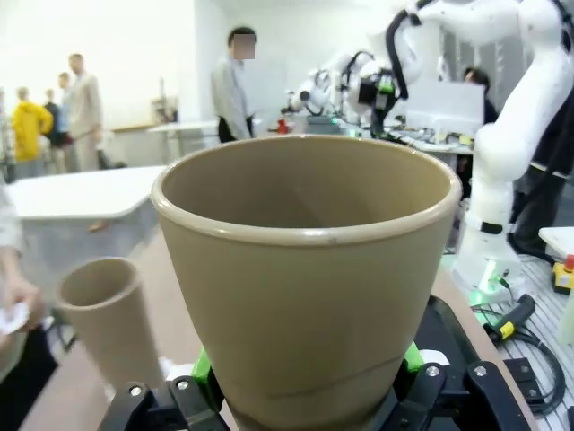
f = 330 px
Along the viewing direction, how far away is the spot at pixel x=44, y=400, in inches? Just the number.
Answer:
11.1
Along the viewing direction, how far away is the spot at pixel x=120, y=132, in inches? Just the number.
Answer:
149.4
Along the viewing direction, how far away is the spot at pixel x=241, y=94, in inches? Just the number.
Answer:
94.7
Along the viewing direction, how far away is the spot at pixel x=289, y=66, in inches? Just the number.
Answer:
184.7
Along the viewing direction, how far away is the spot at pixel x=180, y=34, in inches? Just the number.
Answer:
121.7
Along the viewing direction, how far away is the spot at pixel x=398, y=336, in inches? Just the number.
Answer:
3.0
